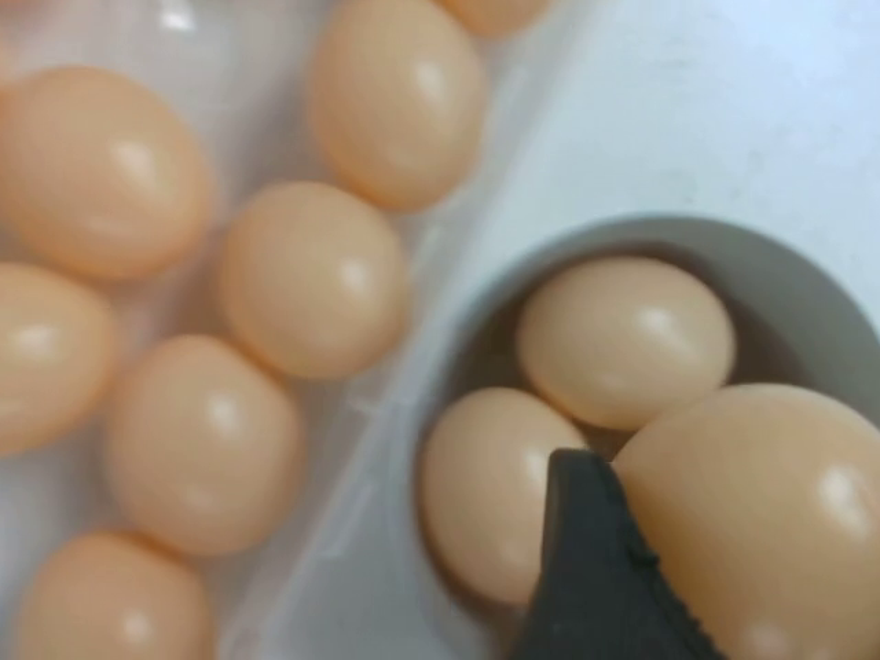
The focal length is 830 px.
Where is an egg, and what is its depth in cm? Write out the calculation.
Location: (624, 337)
Endpoints: (533, 384), (712, 292)
Size in pixels = √((712 − 533)² + (384 − 292)²) = 201 px
Physical size ≈ 5.0 cm
Depth = focal length × physical size ÷ size in pixels = 830 × 5.0 ÷ 201 = 20.6 cm
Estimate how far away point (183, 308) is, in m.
0.216
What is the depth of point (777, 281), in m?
0.212
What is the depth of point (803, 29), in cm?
25.4
